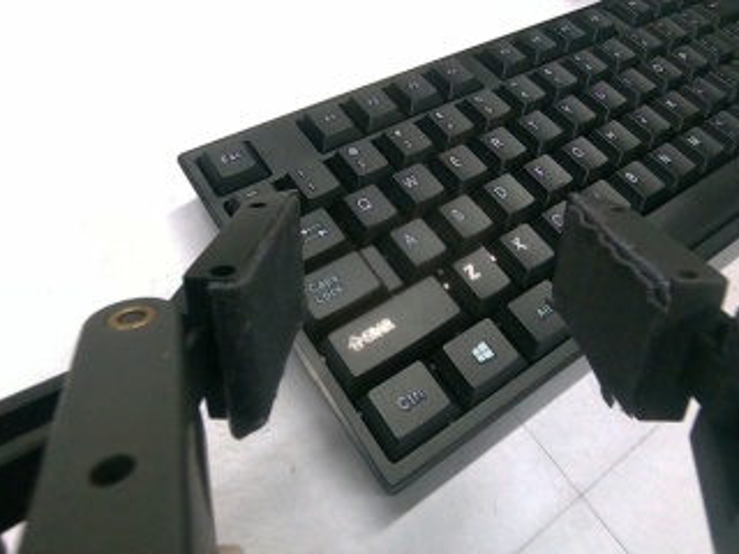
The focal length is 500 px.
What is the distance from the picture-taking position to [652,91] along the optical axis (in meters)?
0.198

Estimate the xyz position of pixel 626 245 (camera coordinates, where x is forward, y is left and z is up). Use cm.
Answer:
(8.5, -4.5, 0.5)

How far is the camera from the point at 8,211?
0.174 m

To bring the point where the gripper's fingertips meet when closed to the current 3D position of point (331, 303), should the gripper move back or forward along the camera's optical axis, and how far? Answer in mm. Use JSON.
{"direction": "forward", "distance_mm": 32}

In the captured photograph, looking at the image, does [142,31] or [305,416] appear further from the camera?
[142,31]

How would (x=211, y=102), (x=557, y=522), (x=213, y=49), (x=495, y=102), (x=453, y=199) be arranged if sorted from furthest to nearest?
(x=213, y=49), (x=211, y=102), (x=495, y=102), (x=453, y=199), (x=557, y=522)

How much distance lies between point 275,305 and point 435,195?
0.088m

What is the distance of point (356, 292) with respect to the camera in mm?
141

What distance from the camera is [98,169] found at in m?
0.187

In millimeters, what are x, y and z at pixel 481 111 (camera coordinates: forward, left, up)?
(184, -42, 61)

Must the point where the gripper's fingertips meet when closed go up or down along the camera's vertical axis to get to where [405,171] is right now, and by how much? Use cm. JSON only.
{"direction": "up", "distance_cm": 3.0}

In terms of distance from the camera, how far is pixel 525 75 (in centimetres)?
19.9

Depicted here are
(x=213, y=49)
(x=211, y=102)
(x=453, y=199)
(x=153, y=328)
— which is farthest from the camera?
(x=213, y=49)

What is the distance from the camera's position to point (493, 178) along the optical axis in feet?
0.564

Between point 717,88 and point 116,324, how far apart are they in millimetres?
239

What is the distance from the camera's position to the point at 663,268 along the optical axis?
0.254 feet

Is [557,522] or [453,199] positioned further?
[453,199]

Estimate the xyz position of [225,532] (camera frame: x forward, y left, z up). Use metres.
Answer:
(0.124, 0.035, -0.062)

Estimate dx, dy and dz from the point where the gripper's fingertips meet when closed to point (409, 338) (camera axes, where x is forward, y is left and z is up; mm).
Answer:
(27, 0, -21)

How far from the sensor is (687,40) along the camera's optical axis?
0.223 m

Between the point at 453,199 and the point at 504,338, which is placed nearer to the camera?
the point at 504,338

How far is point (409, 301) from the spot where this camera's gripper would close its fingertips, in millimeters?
35

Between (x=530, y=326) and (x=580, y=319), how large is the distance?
0.040m

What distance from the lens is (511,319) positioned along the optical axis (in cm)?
14.1

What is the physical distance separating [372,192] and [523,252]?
0.051 m

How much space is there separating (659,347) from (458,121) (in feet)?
0.408

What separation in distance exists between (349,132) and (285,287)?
0.100 meters
